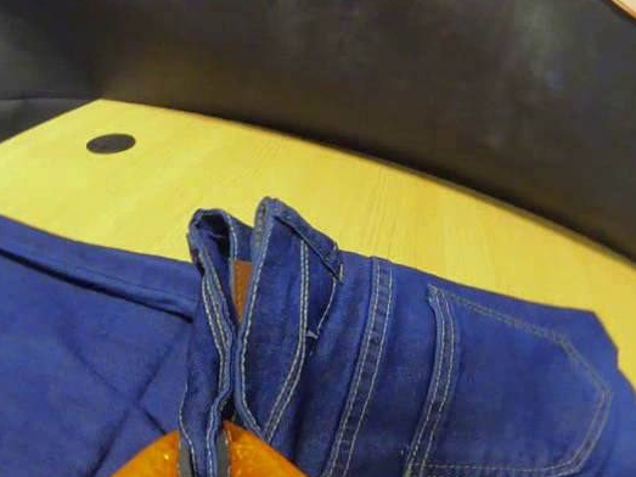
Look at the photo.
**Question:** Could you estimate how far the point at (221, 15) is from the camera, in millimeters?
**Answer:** 343

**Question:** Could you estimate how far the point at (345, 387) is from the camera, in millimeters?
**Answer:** 183

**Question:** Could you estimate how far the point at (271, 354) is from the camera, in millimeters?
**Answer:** 160

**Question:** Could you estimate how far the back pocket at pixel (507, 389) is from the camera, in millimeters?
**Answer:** 214

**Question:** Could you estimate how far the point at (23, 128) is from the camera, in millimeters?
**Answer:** 479

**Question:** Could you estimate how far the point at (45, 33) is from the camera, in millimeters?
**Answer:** 368

